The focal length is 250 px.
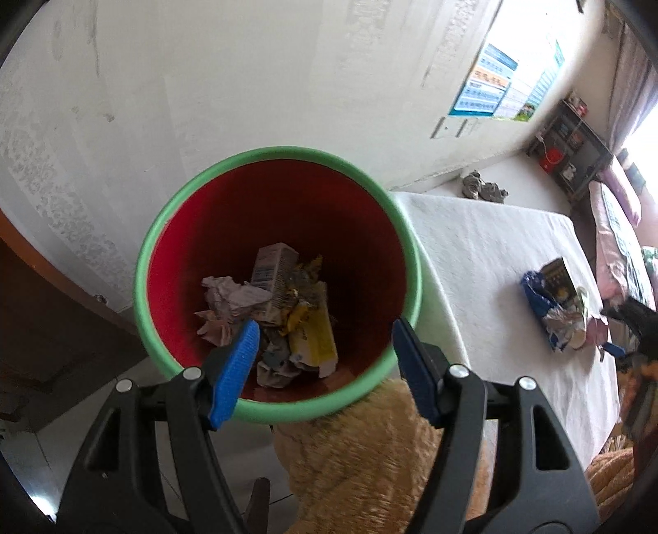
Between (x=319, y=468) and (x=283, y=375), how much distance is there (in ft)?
0.598

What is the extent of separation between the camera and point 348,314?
13.03 inches

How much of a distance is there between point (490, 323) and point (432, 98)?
1.872 ft

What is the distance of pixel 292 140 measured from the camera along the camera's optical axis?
41.9 cm

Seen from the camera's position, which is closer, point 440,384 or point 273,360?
point 440,384

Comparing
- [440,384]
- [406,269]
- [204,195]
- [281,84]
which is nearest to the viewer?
[440,384]

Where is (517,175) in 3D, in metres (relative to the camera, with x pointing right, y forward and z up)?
(1.354, 1.372, 0.600)

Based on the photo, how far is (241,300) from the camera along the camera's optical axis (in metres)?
0.288

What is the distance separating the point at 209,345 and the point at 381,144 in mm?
576

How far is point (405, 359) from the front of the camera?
0.093m

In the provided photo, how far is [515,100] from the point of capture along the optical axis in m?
0.757

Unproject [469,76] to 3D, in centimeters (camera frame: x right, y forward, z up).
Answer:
(39.4, 48.7, 51.3)

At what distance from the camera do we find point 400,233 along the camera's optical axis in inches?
8.65

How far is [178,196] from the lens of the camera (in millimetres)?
203

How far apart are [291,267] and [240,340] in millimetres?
257

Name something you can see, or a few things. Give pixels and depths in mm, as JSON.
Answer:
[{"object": "yellow wrapper", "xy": [314, 341], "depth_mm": 301}, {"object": "small carton", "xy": [274, 271], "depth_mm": 330}]

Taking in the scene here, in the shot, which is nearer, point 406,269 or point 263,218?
point 406,269

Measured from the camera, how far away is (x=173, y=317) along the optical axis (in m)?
0.204
